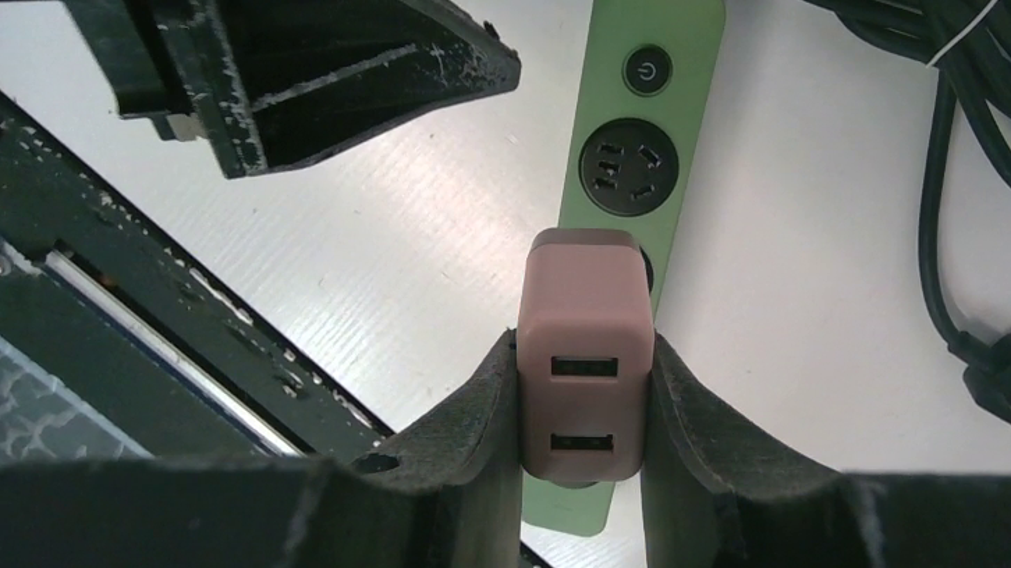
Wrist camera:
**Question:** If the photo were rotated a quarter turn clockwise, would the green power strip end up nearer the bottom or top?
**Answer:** bottom

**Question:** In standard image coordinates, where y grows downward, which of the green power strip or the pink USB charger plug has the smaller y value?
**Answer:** the green power strip

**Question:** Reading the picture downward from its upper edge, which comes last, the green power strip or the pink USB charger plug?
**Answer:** the pink USB charger plug

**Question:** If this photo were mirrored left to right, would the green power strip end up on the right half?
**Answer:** no

